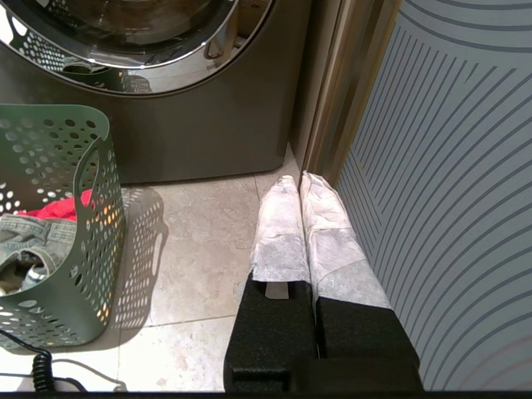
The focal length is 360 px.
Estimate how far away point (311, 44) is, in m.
0.777
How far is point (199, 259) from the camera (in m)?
0.831
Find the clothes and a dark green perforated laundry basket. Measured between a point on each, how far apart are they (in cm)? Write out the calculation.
Clothes: pixel (35, 233), depth ≈ 63.5 cm
Dark green perforated laundry basket: pixel (24, 144), depth ≈ 71.4 cm
Difference in the image plane ≈ 18.3 cm
Depth difference = 71.4 - 63.5 = 7.9 cm
Distance = sqrt(difference in the image plane^2 + depth difference^2) = sqrt(18.3^2 + 7.9^2) = 19.9 cm
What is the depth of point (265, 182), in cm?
98.8
